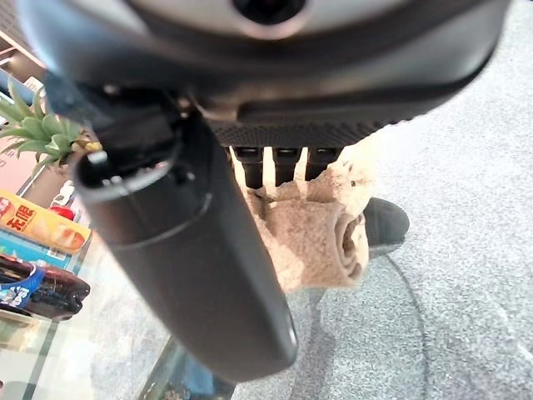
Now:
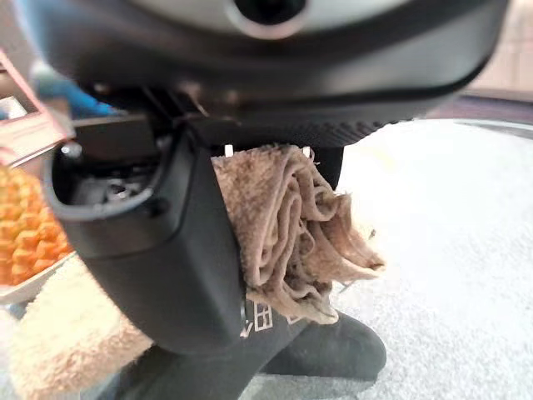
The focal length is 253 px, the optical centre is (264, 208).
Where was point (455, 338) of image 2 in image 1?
[474, 199]
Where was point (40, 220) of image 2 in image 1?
hidden
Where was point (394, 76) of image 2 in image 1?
on the gripper
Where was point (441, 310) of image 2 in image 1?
[463, 178]
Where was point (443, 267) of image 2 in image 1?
[469, 139]
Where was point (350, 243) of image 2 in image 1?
hidden
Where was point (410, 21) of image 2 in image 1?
on the gripper
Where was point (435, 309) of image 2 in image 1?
[458, 179]
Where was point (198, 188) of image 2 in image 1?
on the gripper
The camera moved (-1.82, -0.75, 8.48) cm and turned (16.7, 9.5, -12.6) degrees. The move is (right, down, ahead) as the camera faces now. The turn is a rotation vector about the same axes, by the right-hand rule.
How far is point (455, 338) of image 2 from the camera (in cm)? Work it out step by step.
Match in image 1: (474, 199)
Lens distortion: small
Without the rotation = (474, 199) rotated by (-16.7, -9.5, 12.6) degrees = (410, 310)
Parallax in x = 410 - 455 = -45 px
Pixels from centre = 410 - 264 = 146 px
Depth = (focal length × move right - pixels from centre × move ahead) / parallax = (253 × (-1.82) - 146 × 8.48) / (-45) = (-460.46 - 1238.08) / (-45) = -1698.54 / (-45) = 37.7 cm
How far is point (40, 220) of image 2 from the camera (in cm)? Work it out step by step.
Match in image 1: hidden, so can't triangulate
Estimated depth ≈ 24.2 cm
